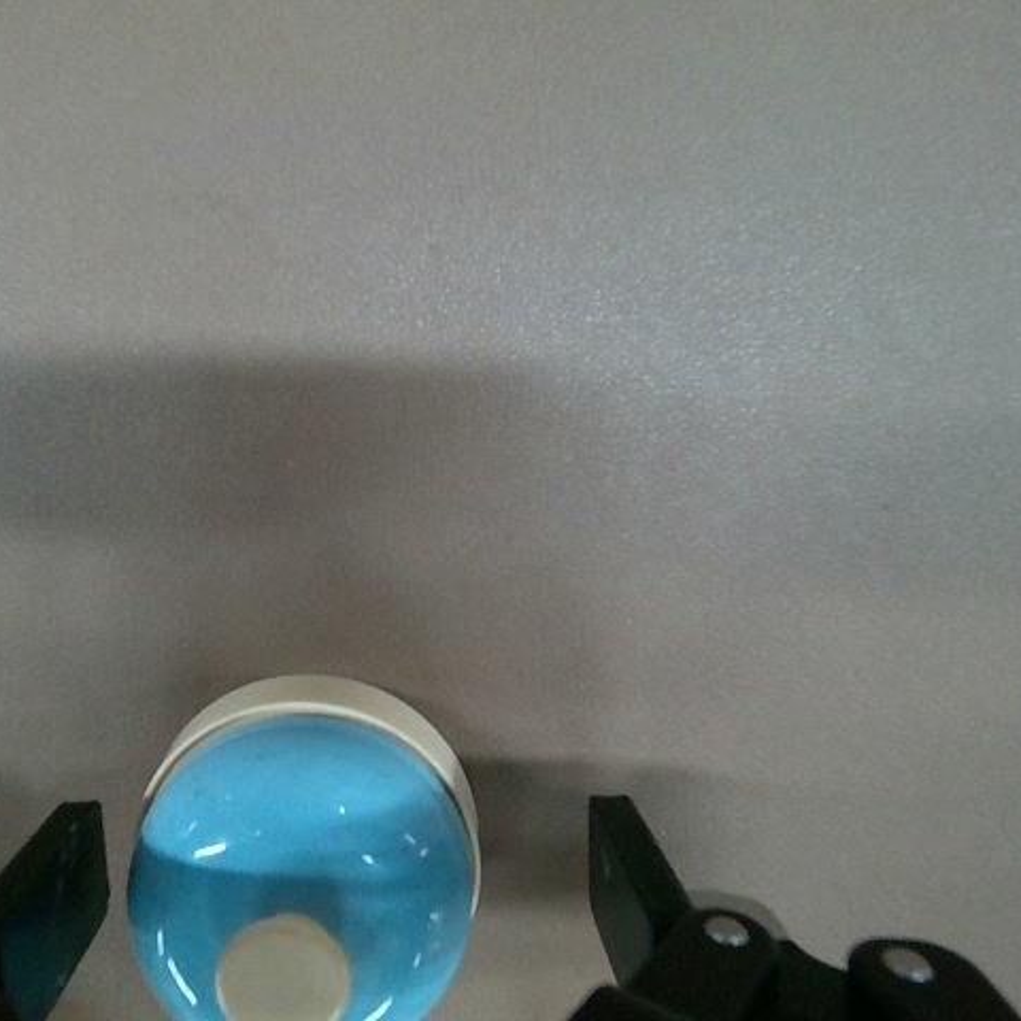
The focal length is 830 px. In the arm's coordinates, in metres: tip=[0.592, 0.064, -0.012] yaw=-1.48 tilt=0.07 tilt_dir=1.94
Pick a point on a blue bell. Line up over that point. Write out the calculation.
Blue bell: at (307, 862)
Spot straight below the gripper: (346, 813)
Offset right in the image ~ -0.001 m
Offset up in the image ~ 0.013 m, after correcting for the viewing angle (in raw pixels, the point is below the landing spot)
Image right, in the arm's axes = (cos(yaw), sin(yaw)) = (cos(-1.48), sin(-1.48)) = (0.091, -0.996)
Image up, in the arm's axes = (-sin(yaw), cos(yaw)) = (0.996, 0.091)
Move = offset right * image right + offset up * image up = -0.001 * (0.091, -0.996) + 0.013 * (0.996, 0.091) = (0.013, 0.002) m
New position = tip + move = (0.592, 0.064) + (0.013, 0.002) = (0.605, 0.066) m
Distance to move = sqrt(0.013**2 + 0.002**2) = 0.013 m
Lined up already (within 0.02 m)? 0.013 < 0.02, so yes
